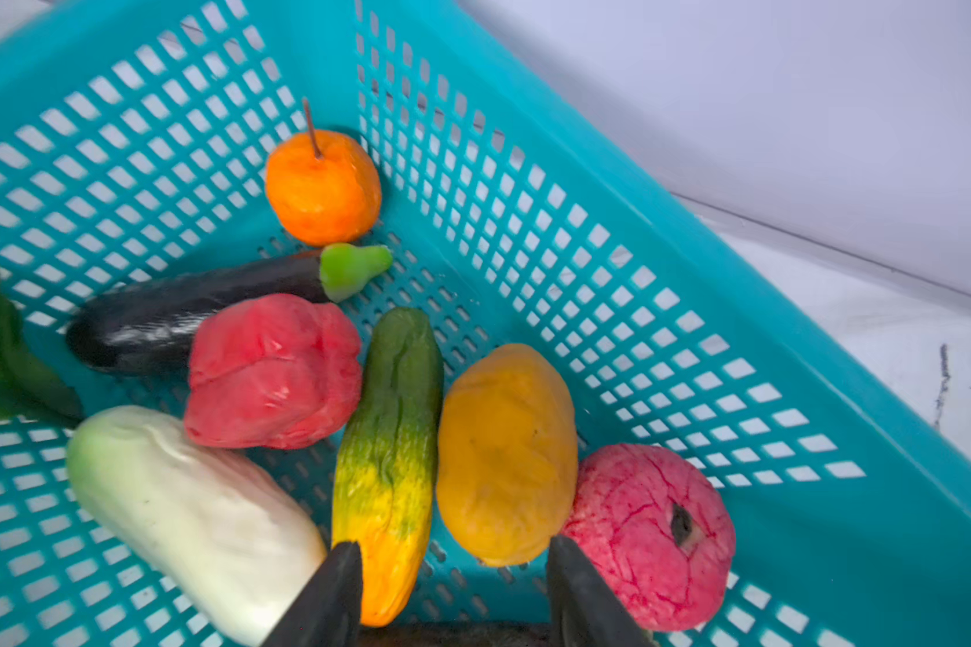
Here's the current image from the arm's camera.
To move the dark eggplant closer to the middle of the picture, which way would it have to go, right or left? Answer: right
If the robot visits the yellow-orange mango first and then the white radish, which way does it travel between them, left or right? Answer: left
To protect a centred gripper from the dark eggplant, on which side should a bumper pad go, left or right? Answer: left
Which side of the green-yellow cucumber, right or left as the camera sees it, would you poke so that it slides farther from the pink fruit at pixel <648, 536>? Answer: right
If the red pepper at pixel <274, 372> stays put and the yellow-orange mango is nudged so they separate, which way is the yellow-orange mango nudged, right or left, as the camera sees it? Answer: right
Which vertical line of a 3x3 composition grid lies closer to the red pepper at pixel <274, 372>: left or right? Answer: left
